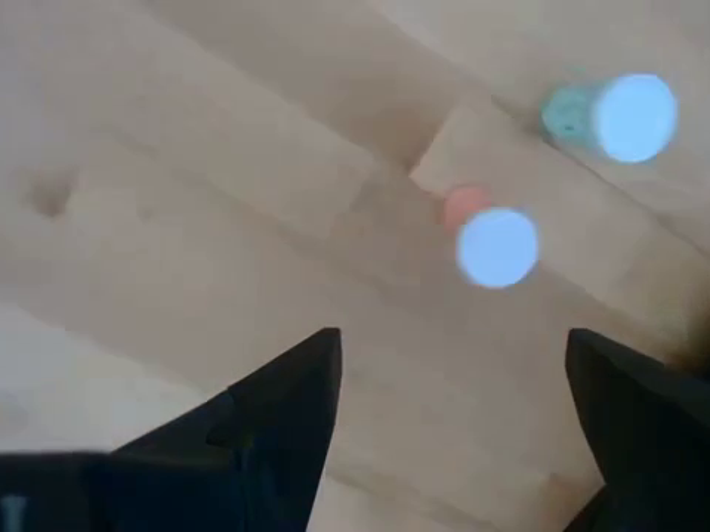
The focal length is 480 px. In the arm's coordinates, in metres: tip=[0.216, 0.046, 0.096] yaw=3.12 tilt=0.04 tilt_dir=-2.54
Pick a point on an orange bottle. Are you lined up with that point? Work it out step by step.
Orange bottle: at (491, 240)
Spot straight below the gripper: (436, 220)
Error right in the image ≈ 0.014 m
Error up in the image ≈ 0.009 m (as if seen from straight overhead; perspective puts the point's pixel below the landing spot)
Image right, in the arm's axes = (cos(yaw), sin(yaw)) = (cos(3.12), sin(3.12)) = (-1.000, 0.022)
Image up, in the arm's axes = (-sin(yaw), cos(yaw)) = (-0.022, -1.000)
Move = error right * image right + error up * image up = 0.014 * (-1.000, 0.022) + 0.009 * (-0.022, -1.000) = (-0.014, -0.009) m
New position = tip + move = (0.216, 0.046) + (-0.014, -0.009) = (0.202, 0.037) m
Distance to move = sqrt((-0.014)^2 + (-0.009)^2) = 0.017 m
Lined up (within 0.02 m)? 0.017 < 0.02, so yes
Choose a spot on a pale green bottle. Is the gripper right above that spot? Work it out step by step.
Pale green bottle: at (617, 116)
Spot straight below the gripper: (436, 220)
Error right in the image ≈ 0.049 m
Error up in the image ≈ 0.047 m
Image right, in the arm's axes = (cos(yaw), sin(yaw)) = (cos(3.12), sin(3.12)) = (-1.000, 0.022)
Image up, in the arm's axes = (-sin(yaw), cos(yaw)) = (-0.022, -1.000)
Move = error right * image right + error up * image up = 0.049 * (-1.000, 0.022) + 0.047 * (-0.022, -1.000) = (-0.050, -0.046) m
New position = tip + move = (0.216, 0.046) + (-0.050, -0.046) = (0.166, 0.000) m
Distance to move = sqrt((-0.050)^2 + (-0.046)^2) = 0.068 m
Lined up (within 0.02 m)? 0.068 >= 0.02, so no
